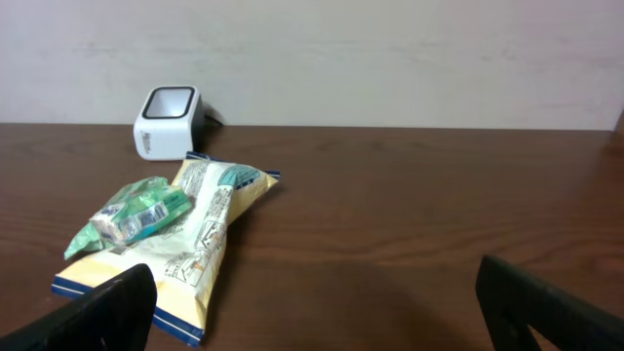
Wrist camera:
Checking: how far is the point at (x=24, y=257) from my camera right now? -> 32.5 centimeters
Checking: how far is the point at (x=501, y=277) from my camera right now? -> 8.2 centimeters
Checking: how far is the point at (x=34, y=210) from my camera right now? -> 39.3 centimeters
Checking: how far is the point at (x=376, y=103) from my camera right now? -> 57.7 centimeters
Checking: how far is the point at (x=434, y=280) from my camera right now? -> 29.4 centimeters
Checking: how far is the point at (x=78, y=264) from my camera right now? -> 26.0 centimeters
